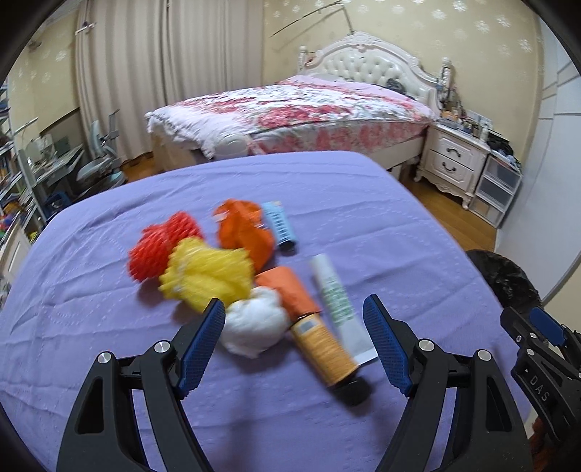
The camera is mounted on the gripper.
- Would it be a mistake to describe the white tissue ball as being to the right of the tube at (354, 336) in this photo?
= yes
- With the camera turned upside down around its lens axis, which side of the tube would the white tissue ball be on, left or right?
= right
